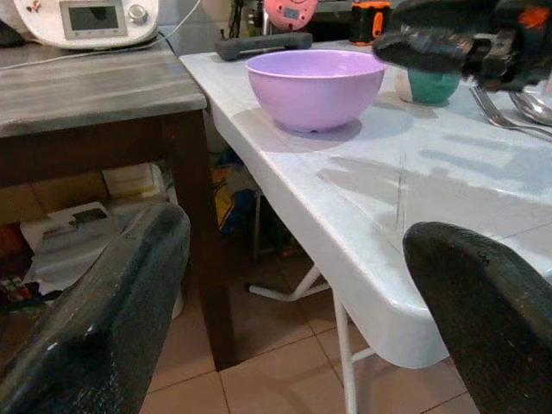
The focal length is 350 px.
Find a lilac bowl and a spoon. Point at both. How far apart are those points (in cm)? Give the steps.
Lilac bowl: at (311, 90), depth ≈ 30.3 cm
Spoon: at (536, 109), depth ≈ 38.4 cm
Difference in the image plane ≈ 25.6 cm
Depth difference = 38.4 - 30.3 = 8.1 cm
Straight-line distance = sqrt(difference in the image plane^2 + depth difference^2) = sqrt(25.6^2 + 8.1^2) = 26.9 cm
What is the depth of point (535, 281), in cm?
6.6
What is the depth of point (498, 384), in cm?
6.6
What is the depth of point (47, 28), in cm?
71.9
